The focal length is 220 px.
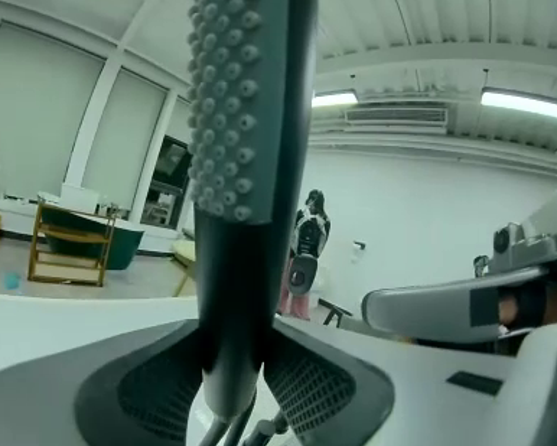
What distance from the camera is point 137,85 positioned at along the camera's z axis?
7.530 ft

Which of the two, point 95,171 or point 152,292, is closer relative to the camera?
point 152,292

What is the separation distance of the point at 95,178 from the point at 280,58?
319.5cm

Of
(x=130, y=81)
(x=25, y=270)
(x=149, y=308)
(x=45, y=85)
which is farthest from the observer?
(x=130, y=81)

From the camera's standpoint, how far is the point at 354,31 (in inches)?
62.31

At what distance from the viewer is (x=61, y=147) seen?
171.1 centimetres

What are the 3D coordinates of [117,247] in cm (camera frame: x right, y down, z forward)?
(-170.1, 28.0, 191.7)

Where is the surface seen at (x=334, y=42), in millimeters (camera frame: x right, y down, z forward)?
(621, -1718, 1783)

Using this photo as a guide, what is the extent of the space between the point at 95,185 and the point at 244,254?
10.467ft

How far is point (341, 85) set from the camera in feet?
7.99

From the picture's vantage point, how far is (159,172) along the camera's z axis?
2911 millimetres

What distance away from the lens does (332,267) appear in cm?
344.2

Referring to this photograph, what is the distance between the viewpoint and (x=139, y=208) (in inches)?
105.42

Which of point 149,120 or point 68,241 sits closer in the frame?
point 68,241

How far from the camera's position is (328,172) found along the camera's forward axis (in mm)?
3661

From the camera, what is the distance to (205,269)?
0.07 metres

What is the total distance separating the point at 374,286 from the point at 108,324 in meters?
3.23

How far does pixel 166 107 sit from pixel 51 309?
3103 millimetres

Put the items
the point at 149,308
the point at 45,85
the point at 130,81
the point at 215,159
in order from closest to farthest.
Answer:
the point at 215,159
the point at 149,308
the point at 45,85
the point at 130,81

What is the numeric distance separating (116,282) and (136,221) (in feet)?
3.95

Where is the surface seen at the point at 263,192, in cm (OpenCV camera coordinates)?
(-0.4, -0.9, 6.4)

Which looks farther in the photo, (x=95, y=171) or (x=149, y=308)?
(x=95, y=171)

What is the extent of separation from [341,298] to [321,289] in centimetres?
33.5
